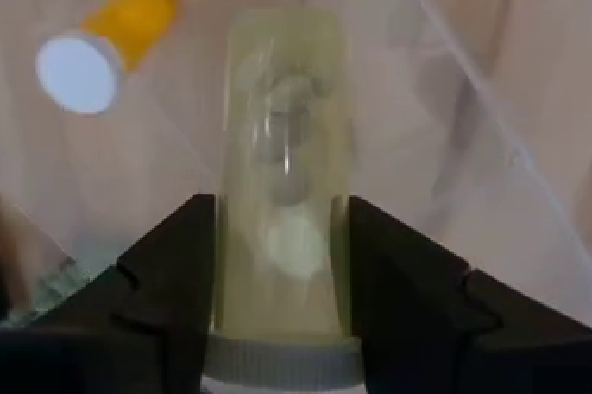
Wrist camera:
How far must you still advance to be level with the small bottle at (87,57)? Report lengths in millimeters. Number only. 64
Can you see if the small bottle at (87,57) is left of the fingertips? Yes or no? yes
